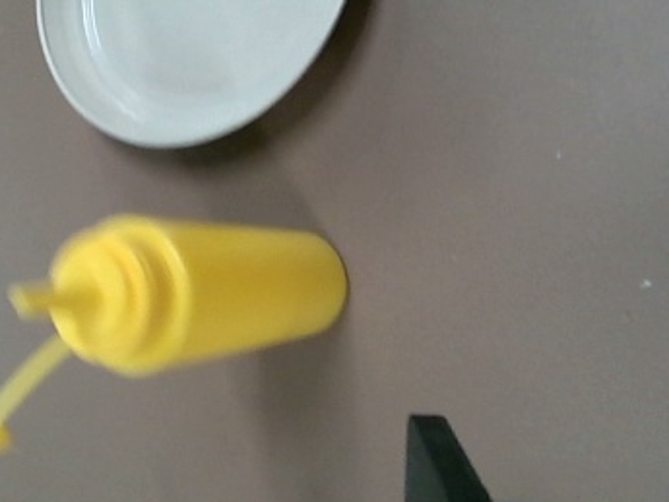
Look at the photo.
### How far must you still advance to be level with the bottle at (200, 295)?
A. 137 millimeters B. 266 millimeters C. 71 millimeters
C. 71 millimeters

